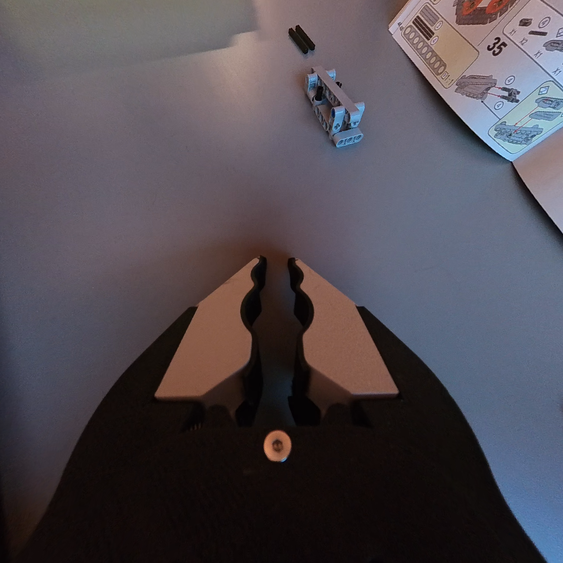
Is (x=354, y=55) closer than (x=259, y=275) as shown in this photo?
No

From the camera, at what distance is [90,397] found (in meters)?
0.127

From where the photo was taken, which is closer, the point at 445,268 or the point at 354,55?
the point at 445,268

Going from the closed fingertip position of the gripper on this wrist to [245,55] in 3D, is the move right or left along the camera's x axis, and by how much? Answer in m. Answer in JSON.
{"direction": "left", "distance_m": 0.031}

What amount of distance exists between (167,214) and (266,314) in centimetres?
9.7

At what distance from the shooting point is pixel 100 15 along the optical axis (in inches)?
8.48

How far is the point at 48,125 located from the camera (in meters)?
0.177

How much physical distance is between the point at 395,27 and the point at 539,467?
36.6cm

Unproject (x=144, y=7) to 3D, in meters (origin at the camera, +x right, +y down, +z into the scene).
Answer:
(-0.129, -0.259, 0.223)

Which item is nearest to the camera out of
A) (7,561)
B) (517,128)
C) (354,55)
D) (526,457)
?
(7,561)

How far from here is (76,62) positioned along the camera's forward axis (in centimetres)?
19.7

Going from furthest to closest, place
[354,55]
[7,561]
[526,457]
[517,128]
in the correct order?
1. [354,55]
2. [517,128]
3. [526,457]
4. [7,561]

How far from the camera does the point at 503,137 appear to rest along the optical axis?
7.11 inches

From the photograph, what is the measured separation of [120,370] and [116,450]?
0.096 m

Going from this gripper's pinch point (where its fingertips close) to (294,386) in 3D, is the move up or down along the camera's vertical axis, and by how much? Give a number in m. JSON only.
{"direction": "down", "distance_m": 0.072}

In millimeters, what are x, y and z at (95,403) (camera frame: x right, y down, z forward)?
(-99, 65, 126)

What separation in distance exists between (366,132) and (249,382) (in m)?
0.212

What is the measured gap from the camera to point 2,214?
154mm

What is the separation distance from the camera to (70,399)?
0.413ft

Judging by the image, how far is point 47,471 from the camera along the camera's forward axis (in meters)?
0.116

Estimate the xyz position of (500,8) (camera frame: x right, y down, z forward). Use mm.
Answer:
(156, -194, 168)

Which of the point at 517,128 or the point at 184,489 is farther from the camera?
the point at 517,128

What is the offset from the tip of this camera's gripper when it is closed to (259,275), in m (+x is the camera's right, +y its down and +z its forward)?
(-0.010, 0.010, -0.028)

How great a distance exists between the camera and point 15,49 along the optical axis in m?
0.197

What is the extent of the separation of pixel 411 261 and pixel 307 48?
0.214 m

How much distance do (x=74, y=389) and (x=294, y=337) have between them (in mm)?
123

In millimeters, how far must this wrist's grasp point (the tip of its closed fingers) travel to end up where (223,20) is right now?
251
